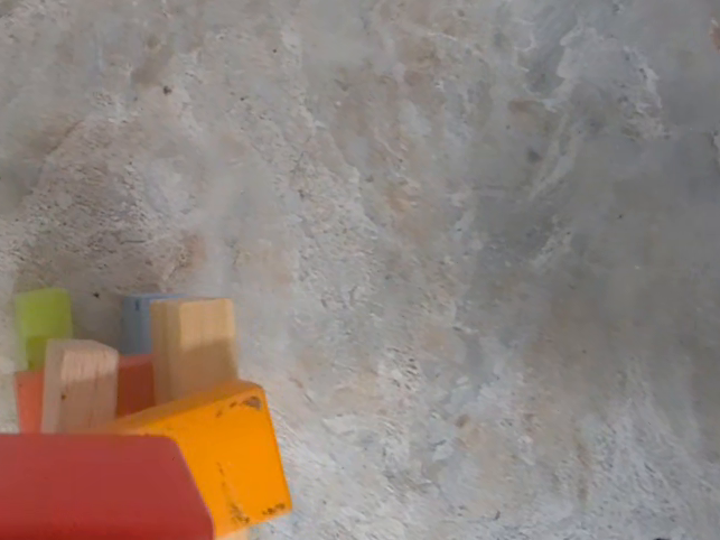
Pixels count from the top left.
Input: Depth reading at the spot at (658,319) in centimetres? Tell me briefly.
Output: I'd say 34.5cm.
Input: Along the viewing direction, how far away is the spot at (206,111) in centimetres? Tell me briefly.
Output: The depth is 26.0cm.
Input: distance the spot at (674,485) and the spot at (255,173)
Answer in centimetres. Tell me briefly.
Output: About 19.8cm apart.
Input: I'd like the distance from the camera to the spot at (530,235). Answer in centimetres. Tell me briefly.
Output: Roughly 31.9cm from the viewpoint.
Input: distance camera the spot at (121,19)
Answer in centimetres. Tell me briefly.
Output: Roughly 24.6cm.
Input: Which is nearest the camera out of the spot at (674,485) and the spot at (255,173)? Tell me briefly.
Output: Going with the spot at (255,173).
